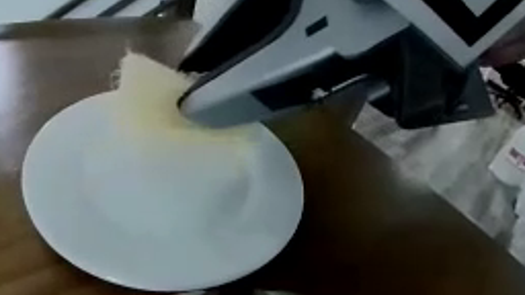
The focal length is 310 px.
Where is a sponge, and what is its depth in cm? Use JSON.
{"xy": [136, 85], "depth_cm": 18.2}
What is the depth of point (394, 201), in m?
0.210
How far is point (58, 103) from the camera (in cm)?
21.4
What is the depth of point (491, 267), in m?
0.175
